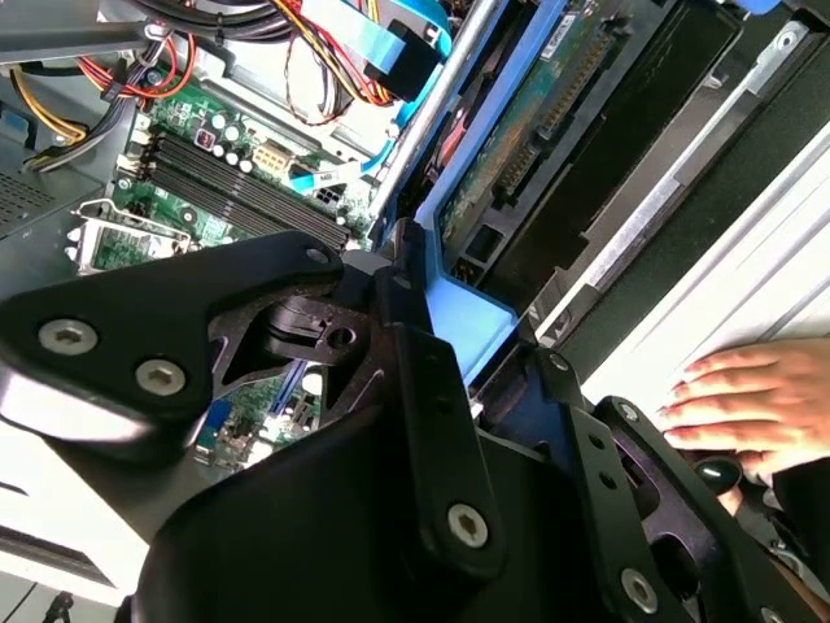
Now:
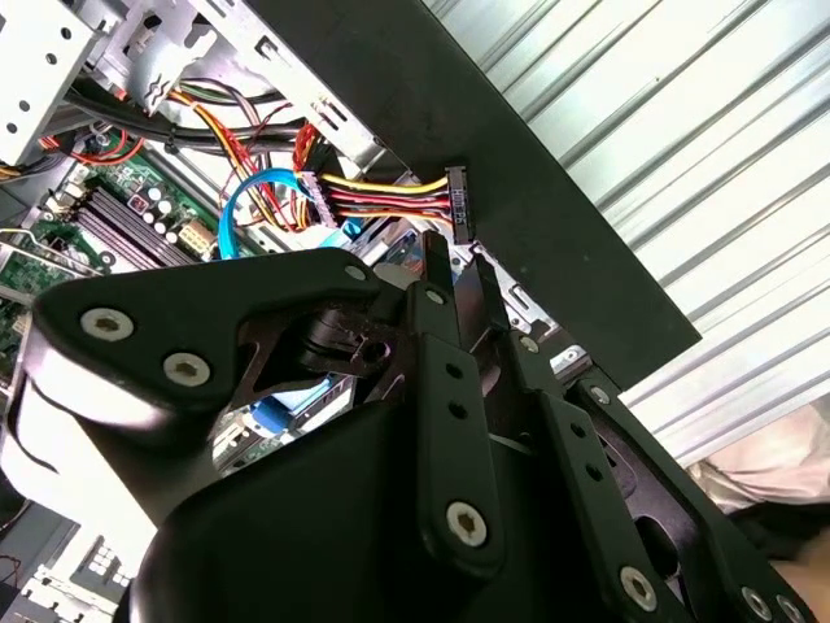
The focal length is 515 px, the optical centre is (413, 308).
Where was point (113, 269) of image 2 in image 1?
[195, 225]
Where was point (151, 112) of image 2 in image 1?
[192, 1]
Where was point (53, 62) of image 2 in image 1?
out of view
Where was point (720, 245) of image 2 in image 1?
out of view
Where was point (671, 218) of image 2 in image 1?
out of view
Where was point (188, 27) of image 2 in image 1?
out of view
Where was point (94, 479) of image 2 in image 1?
on the gripper
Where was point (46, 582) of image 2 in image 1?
hidden
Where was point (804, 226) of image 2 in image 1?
out of view
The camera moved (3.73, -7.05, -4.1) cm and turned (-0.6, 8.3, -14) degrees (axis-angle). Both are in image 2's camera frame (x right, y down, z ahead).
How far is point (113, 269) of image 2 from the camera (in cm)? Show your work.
Match in image 1: (195, 225)
Lens distortion: small
With the camera's turn undone = (195, 225) rotated by (0.6, -8.3, 14) degrees = (131, 150)
Disparity in y = 150 - 269 = -119 px
Pixels from centre = 150 - 308 = -158 px
Depth = (focal length * move down - pixels from centre * move ahead) / disparity = (515 * (-7.05) - (-158) * (-4.1)) / (-119) = (-3630.75 - 647.8) / (-119) = -4278.55 / (-119) = 36.0 cm
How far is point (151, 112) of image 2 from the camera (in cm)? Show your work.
Match in image 1: (192, 1)
Lens distortion: small
With the camera's turn undone = (192, 1) rotated by (0.6, -8.3, 14) degrees = (187, -84)
Disparity in y = -84 - 112 = -196 px
Pixels from centre = -84 - 308 = -392 px
Depth = (focal length * move down - pixels from centre * move ahead) / disparity = (515 * (-7.05) - (-392) * (-4.1)) / (-196) = (-3630.75 - 1607.2) / (-196) = -5237.95 / (-196) = 26.7 cm
